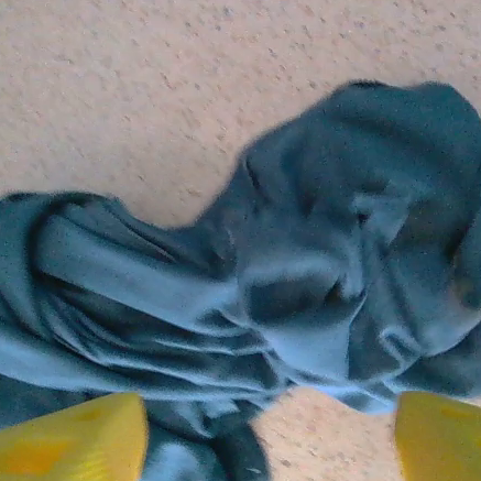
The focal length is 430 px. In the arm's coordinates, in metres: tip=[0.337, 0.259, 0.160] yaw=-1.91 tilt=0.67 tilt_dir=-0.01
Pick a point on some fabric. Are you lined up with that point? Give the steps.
Fabric: pixel (262, 296)
Where the gripper would land, going straight down: (317, 376)
Offset right in the picture ≈ -0.018 m
Offset up in the picture ≈ 0.030 m
Picture right, in the arm's axes = (cos(yaw), sin(yaw)) = (cos(-1.91), sin(-1.91)) = (-0.333, -0.943)
Picture up, in the arm's axes = (-sin(yaw), cos(yaw)) = (0.943, -0.333)
Move = offset right × picture right + offset up × picture up = -0.018 × (-0.333, -0.943) + 0.030 × (0.943, -0.333) = (0.034, 0.007) m
Goal = tip + move = (0.337, 0.259) + (0.034, 0.007) = (0.371, 0.266) m
Length of the move = √(0.034² + 0.007²) = 0.035 m
Lined up (within 0.02 m)? 0.035 ≥ 0.02, so no
